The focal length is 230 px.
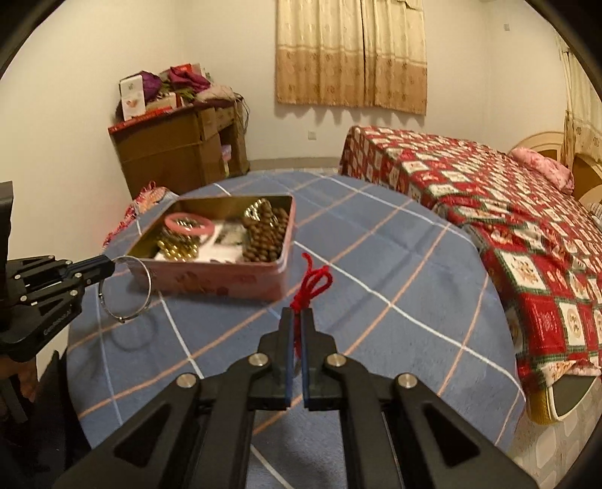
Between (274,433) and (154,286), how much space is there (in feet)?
0.699

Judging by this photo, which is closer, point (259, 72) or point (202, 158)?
point (202, 158)

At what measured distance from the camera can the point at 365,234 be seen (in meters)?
0.317

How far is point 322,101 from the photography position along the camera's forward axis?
1.794 meters

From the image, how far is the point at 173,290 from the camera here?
9.60 inches

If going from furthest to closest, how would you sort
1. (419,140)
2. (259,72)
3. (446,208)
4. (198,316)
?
1. (259,72)
2. (419,140)
3. (446,208)
4. (198,316)

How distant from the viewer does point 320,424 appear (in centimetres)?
13.7

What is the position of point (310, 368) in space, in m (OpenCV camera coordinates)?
(0.006, 0.040, 0.076)

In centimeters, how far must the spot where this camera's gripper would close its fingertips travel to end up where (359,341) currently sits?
9.5

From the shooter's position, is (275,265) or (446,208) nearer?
(275,265)

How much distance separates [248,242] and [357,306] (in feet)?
0.500

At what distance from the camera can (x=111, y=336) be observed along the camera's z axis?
0.186 meters

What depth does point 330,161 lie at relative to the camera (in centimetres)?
227.0

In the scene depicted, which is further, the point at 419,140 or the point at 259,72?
the point at 259,72

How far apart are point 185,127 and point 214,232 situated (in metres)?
1.010

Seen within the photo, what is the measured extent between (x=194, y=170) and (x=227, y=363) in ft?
4.013

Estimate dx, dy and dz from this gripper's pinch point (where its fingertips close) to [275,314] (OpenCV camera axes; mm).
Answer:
(-19, 21, 93)

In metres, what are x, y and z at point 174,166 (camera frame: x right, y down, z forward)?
(-0.674, -0.513, 1.112)

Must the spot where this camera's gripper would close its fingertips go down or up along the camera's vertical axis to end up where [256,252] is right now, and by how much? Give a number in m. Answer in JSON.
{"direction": "up", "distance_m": 0.041}

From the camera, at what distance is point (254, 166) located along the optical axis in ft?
7.486

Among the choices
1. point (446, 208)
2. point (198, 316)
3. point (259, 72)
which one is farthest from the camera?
point (259, 72)

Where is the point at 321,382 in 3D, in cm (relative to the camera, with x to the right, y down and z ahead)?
(1.0, 4.3, 7.0)

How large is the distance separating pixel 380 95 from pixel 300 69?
0.781 m

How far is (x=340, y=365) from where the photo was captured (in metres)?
0.073

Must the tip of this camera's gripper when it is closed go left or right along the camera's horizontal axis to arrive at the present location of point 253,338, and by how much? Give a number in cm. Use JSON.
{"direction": "left", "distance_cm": 3.8}

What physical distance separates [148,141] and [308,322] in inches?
54.81

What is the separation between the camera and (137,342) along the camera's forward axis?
18.9 cm
